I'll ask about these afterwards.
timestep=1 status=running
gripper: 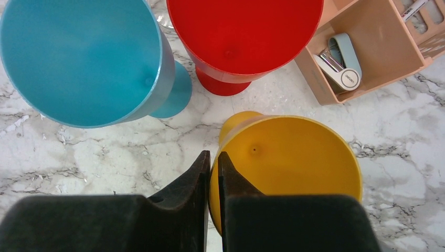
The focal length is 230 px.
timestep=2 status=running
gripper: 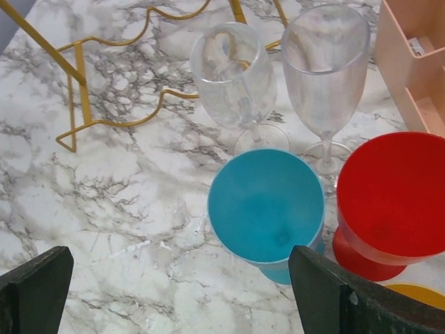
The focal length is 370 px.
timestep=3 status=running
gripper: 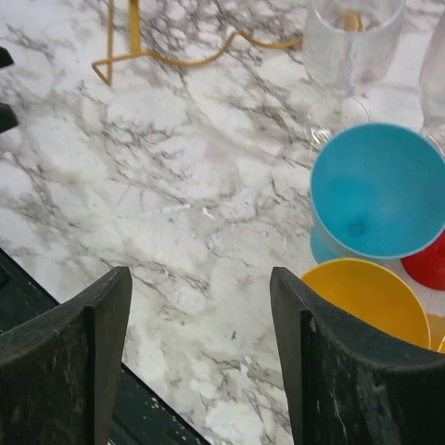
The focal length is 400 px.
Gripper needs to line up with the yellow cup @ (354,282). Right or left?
right
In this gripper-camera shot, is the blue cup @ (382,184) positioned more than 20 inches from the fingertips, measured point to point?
nope
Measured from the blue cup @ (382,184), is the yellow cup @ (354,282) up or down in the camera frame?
down
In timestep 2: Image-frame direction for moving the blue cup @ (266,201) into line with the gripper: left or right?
left
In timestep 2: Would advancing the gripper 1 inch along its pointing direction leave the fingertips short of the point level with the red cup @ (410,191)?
yep
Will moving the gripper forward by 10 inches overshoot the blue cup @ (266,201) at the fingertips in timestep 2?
yep
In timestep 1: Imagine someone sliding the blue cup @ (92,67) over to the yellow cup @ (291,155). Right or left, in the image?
right
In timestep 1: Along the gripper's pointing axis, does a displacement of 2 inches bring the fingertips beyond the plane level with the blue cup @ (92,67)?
nope
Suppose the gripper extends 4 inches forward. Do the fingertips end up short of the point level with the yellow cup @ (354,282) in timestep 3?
nope
